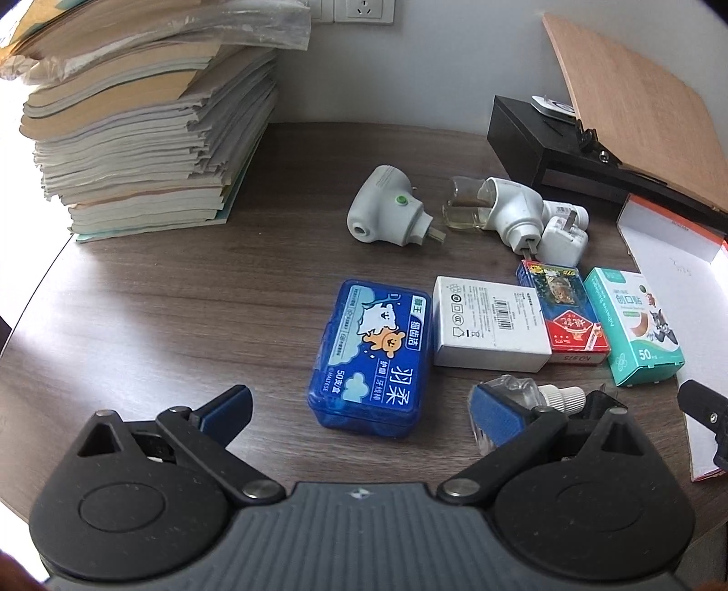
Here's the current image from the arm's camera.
To pick up the blue floss box @ 371,355, how wide is it across? [centimetres] Answer in a sentence.
Answer: My estimate is 5.8 centimeters.
What length does the blue floss box @ 371,355 have? [centimetres] Tell me briefly.
Answer: 8.9 centimeters.
Between the white charger and the teal bandage box @ 635,325, what's closest to the camera? Answer in a sentence.
Answer: That would be the teal bandage box.
Say which is more distant from the camera: the liquid bottle or the white carton. Answer in a sentence.
Answer: That's the liquid bottle.
Which is closest to the camera between the black stand and the blue floss box @ 371,355? Answer in a sentence.
Answer: The blue floss box is closest.
